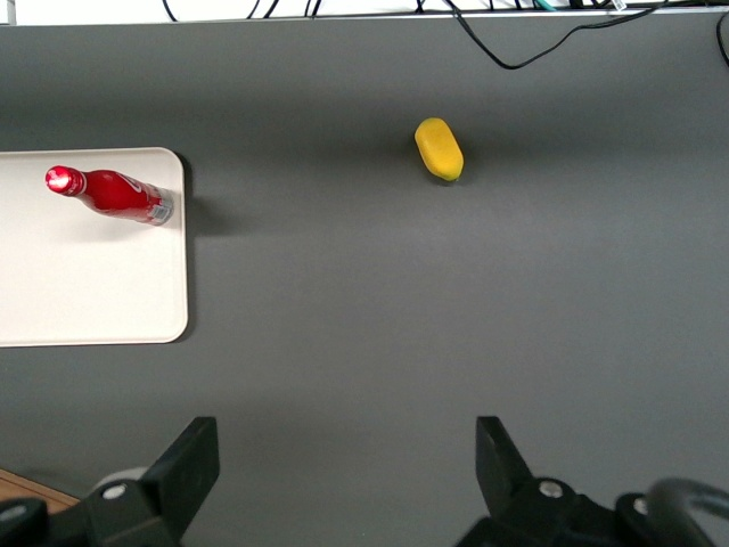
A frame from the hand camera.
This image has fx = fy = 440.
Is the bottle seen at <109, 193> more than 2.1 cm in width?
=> yes
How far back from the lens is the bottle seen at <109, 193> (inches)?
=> Roughly 18.7 in.
